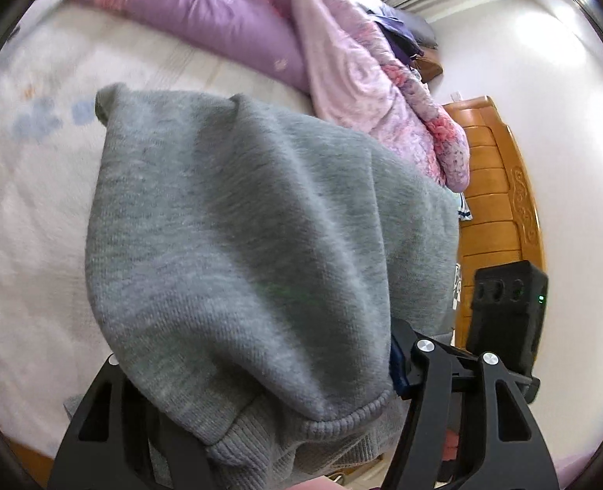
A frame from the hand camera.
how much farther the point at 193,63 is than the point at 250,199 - 31 centimetres
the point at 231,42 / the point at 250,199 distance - 60 centimetres
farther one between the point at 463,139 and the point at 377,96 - The point at 463,139
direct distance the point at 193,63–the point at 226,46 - 10 centimetres
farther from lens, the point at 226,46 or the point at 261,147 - The point at 226,46
